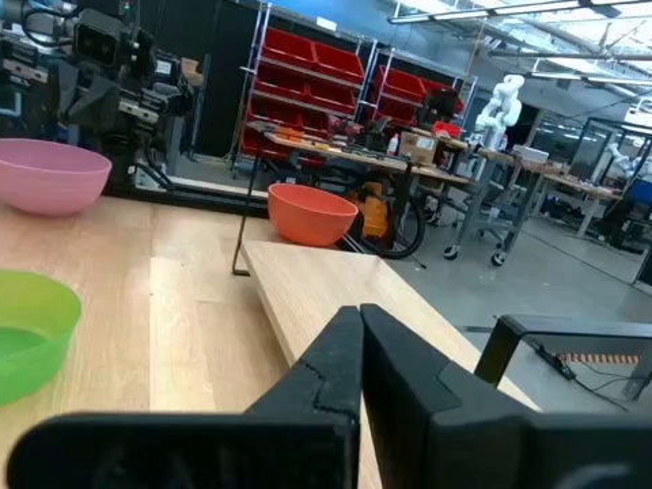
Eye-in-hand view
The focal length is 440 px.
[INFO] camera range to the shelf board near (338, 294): 0.460 m
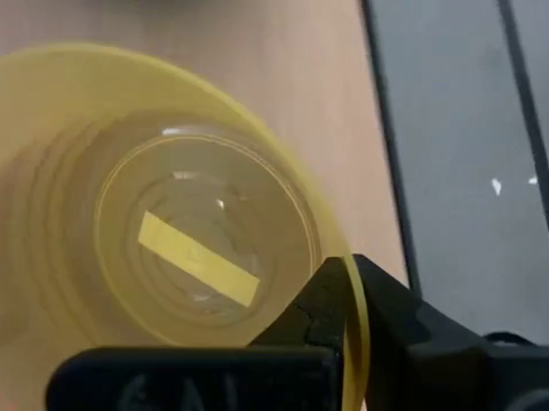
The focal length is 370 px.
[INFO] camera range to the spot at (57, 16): 0.192 m
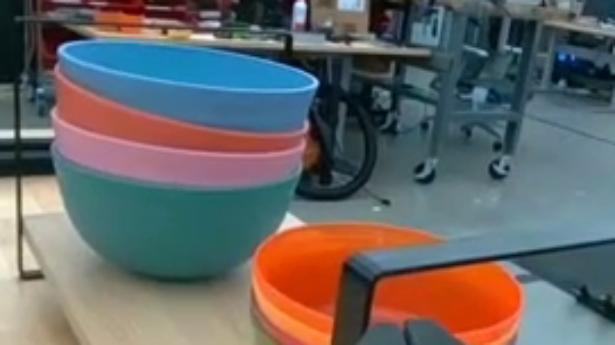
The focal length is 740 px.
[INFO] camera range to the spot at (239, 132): 0.384 m
